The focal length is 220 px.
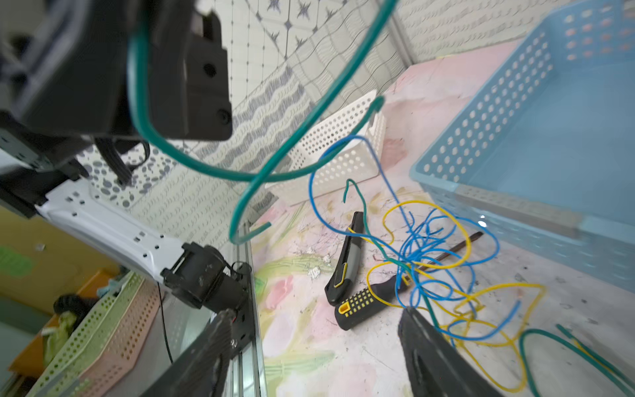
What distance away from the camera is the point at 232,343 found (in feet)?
1.199

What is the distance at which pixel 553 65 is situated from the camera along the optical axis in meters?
0.308

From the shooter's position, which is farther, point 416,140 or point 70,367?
point 70,367

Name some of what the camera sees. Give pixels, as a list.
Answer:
- green cable (309, 120)

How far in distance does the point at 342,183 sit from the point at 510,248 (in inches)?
11.77

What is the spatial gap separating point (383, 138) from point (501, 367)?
0.408 metres

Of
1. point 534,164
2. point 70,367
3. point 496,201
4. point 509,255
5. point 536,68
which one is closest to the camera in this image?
point 496,201

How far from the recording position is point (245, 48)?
23.06 inches

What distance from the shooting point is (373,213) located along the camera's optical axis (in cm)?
37.8

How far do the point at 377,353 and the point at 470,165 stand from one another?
243 mm

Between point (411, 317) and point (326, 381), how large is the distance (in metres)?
0.226

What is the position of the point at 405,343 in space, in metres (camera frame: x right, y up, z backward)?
(0.037, -0.057, -0.091)

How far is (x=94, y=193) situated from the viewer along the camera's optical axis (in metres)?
0.344

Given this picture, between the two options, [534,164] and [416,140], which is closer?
[534,164]

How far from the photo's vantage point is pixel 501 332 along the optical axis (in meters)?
0.187

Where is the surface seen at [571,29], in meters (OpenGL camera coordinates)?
(0.325, 0.194, -0.280)

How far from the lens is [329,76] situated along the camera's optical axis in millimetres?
678

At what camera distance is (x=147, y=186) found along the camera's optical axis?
60.9 cm
